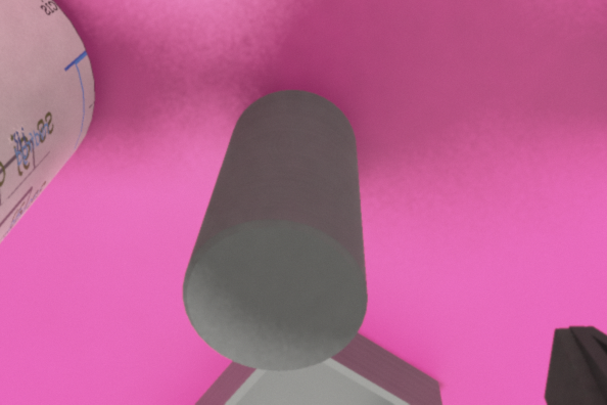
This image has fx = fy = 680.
### Move the end effector until it points at point <571, 74> — how far in each direction, sideways and vertical? A rough figure will do.
The offset is 8 centimeters right and 1 centimeter up.

### Q: in the tool frame, how should the end effector translate to align with point <526, 35>? A rough figure will do.
Translate 6 centimeters right and 2 centimeters up.

### How far off is the cylinder located at <282, 238> from whoever took this picture? A rough figure will do.
Depth: 13 centimeters.

### How far should I advance the hand so its fingertips are level with point <571, 74>? A rough figure will do.
About 11 centimeters along the axis.

### If the hand keeps moving straight where it points, how far until the fingertips are level with point <526, 35>? A rough figure will do.
Something like 11 centimeters.

